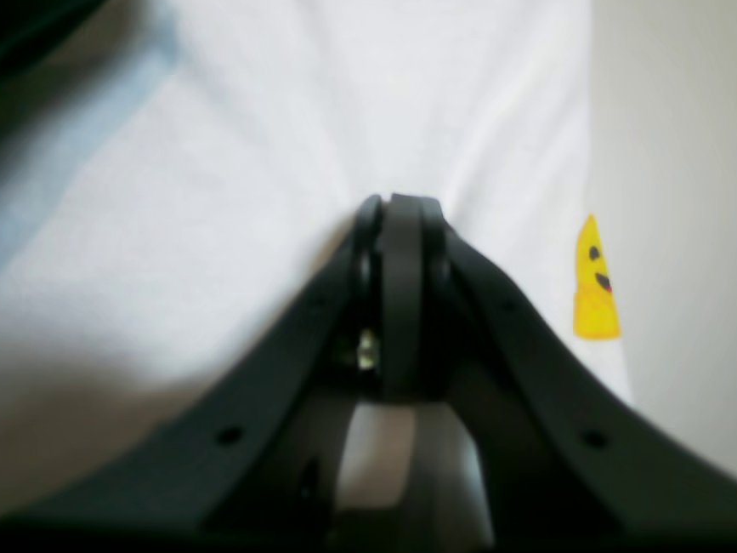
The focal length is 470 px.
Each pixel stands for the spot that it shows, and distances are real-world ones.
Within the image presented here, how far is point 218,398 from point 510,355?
0.140 feet

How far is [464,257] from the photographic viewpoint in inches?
3.68

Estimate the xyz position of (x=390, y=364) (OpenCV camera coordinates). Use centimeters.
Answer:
(0.5, 1.8, 9.3)

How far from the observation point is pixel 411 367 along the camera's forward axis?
0.093 m

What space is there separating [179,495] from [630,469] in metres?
0.050

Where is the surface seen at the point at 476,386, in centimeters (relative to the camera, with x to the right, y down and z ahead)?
(1.9, 1.9, 8.1)

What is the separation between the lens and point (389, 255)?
93mm

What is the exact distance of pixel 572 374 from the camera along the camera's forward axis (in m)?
0.066

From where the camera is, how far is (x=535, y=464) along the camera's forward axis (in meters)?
0.061

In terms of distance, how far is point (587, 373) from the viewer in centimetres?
6.7

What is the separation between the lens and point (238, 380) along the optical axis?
7.0 cm

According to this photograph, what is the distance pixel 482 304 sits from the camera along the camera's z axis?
0.081m

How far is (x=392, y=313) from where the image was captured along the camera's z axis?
0.300ft

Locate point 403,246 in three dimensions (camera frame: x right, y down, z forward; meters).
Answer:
(0.007, -0.006, 0.095)
